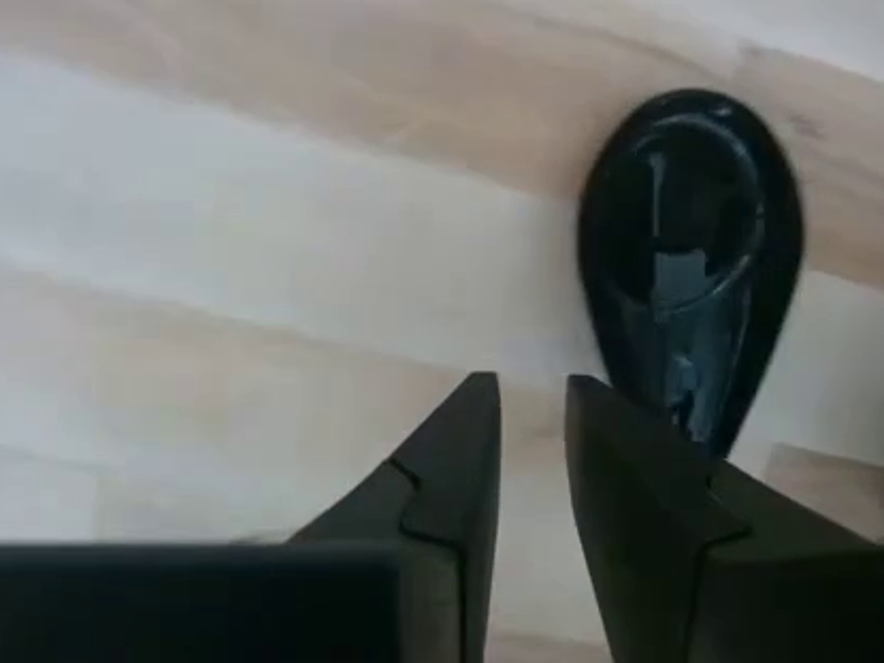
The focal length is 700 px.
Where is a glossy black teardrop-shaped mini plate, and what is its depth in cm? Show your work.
Pixel: (682, 246)
Opposite edges: (578, 219), (789, 304)
Size in the image = √((789 - 578)² + (304 - 219)²) = 227 px
Actual size ≈ 4.9 cm
Depth = focal length · actual size / size in the image = 700 · 4.9 / 227 = 15.1 cm
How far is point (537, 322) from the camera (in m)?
0.161
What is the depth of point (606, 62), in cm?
14.9
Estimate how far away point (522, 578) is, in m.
0.177
